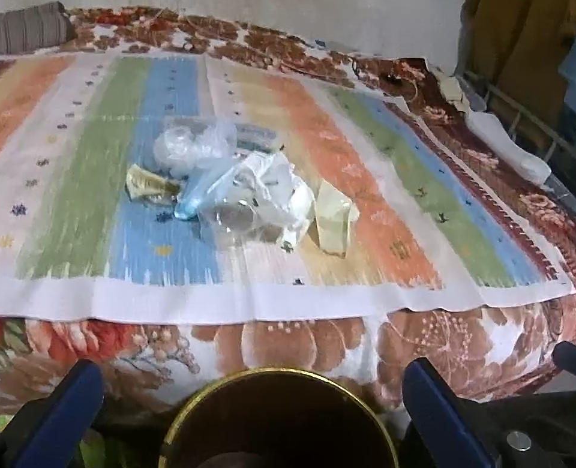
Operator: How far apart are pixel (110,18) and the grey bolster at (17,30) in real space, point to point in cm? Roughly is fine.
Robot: 34 centimetres
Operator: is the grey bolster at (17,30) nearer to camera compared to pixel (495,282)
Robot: no
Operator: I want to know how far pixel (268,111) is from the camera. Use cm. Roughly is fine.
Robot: 79 centimetres
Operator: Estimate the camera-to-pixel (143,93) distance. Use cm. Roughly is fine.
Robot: 71 centimetres
